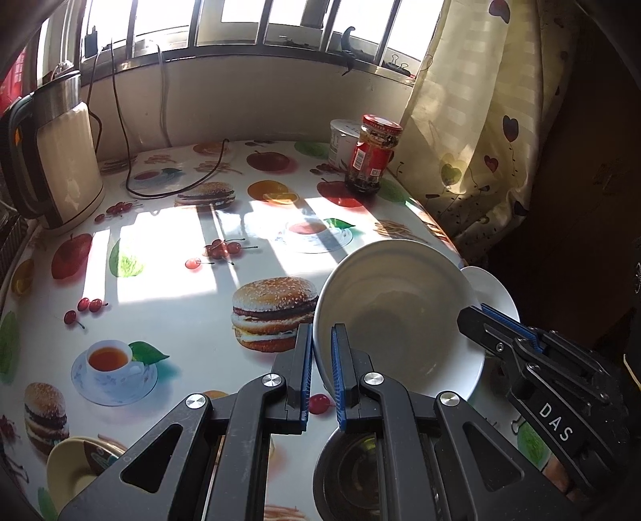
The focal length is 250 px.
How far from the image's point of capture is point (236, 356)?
19.9 centimetres

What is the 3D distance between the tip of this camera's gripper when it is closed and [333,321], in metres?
0.011

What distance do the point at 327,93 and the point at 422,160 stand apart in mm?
266

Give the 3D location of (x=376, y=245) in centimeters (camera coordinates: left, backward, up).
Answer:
(-3.4, -14.1, 1.4)

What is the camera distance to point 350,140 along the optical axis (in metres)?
0.385

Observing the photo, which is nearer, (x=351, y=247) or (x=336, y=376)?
(x=336, y=376)

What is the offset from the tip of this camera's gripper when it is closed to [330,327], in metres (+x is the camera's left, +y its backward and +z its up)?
(-0.007, -0.001, 0.003)

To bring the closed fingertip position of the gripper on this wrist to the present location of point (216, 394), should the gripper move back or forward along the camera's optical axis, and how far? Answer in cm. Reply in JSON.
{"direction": "forward", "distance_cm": 4.2}

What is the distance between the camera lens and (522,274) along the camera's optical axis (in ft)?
2.273

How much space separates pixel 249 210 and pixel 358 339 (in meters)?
0.247

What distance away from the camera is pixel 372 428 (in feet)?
0.211

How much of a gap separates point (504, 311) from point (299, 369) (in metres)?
0.280

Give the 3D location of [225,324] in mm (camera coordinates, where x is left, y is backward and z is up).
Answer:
(87, -215, -52)

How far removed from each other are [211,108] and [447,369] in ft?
1.869

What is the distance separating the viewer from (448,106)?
1.276 ft

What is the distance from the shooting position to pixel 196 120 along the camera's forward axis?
1.328ft

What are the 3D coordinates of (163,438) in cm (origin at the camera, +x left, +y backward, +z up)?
(4.5, -4.8, -4.9)

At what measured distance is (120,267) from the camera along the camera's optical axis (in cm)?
21.9

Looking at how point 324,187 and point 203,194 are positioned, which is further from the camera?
point 324,187

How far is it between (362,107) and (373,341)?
0.568 metres

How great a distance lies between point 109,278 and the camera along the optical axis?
0.207 metres

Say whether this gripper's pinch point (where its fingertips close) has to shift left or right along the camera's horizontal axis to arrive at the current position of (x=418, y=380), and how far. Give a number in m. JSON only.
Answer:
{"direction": "right", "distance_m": 0.066}

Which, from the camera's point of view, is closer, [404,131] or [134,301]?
[134,301]

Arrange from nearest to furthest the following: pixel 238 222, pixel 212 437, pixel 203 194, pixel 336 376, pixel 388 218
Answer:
1. pixel 212 437
2. pixel 336 376
3. pixel 238 222
4. pixel 203 194
5. pixel 388 218

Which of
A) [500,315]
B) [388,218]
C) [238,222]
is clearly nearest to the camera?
[500,315]

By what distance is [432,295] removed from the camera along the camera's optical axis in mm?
155

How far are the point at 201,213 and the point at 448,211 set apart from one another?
0.518 m
